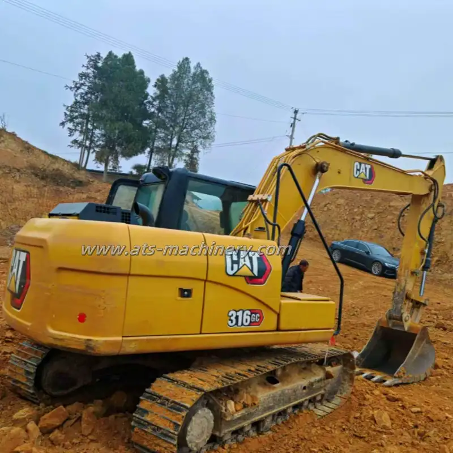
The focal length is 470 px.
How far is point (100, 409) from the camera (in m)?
4.066
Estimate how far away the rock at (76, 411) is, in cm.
403.5
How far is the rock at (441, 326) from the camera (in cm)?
949.2
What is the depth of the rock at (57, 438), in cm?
358.5
